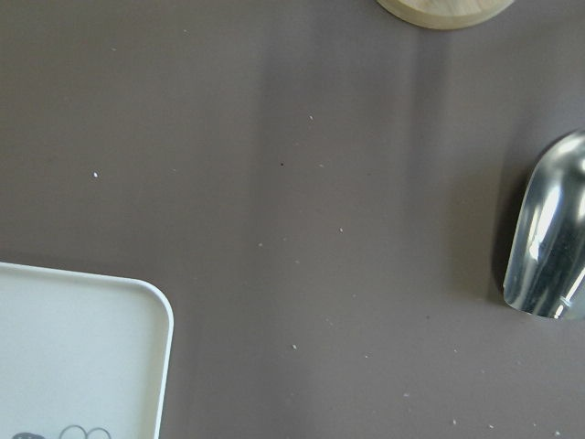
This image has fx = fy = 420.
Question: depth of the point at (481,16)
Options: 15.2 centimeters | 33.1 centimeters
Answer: 33.1 centimeters

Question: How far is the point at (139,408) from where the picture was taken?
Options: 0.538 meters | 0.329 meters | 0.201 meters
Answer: 0.329 meters

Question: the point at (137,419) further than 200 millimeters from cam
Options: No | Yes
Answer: Yes

